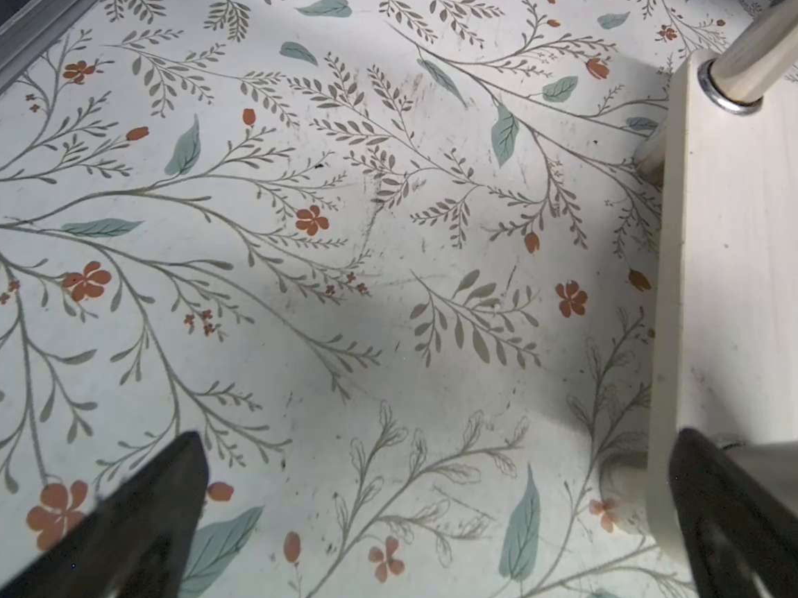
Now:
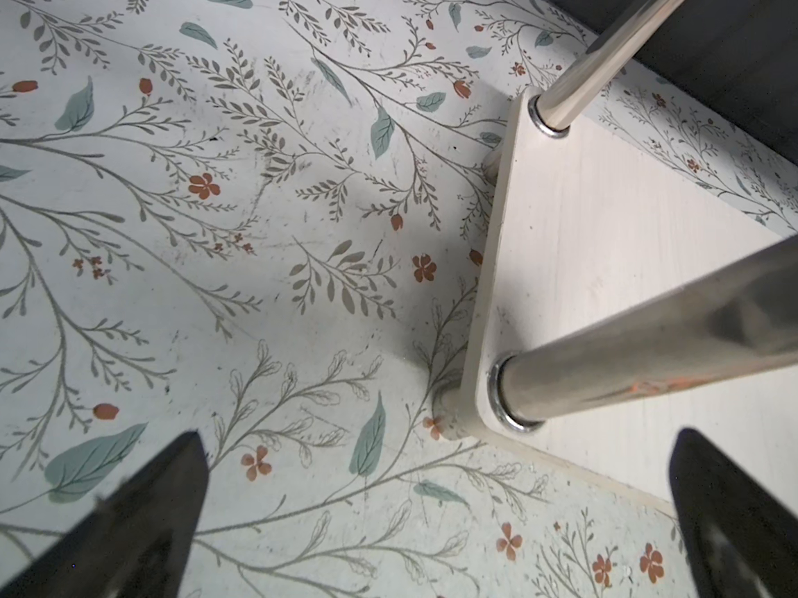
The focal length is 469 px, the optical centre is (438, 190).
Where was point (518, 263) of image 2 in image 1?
[713, 300]
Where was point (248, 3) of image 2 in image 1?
[347, 11]
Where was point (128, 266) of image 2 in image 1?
[238, 319]
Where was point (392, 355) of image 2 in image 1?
[541, 416]
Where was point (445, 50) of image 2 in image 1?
[572, 25]
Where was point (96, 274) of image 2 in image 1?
[207, 330]
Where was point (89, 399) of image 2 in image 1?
hidden
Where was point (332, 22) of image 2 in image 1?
[437, 15]
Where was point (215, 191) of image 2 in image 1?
[323, 224]
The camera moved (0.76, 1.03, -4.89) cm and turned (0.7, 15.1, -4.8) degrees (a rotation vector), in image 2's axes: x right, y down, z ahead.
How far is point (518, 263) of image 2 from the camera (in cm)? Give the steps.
Same point in image 1: (713, 300)
Lens distortion: small
Without the rotation = (713, 300) rotated by (-0.7, -15.1, 4.8) degrees = (558, 310)
Parallax in y = 310 - 263 = 47 px
Pixels from centre = 310 - 190 = 120 px
Depth = (focal length * move down - pixels from centre * move ahead) / parallax = (469 * 1.03 - 120 * (-4.89)) / 47 = (483.07 - (-586.8)) / 47 = 1069.87 / 47 = 22.8 cm
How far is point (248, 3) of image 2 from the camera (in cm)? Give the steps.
Same point in image 1: (347, 11)
Lens distortion: small, but non-square pixels can throw off triangulation
Estimated depth ~ 31.2 cm
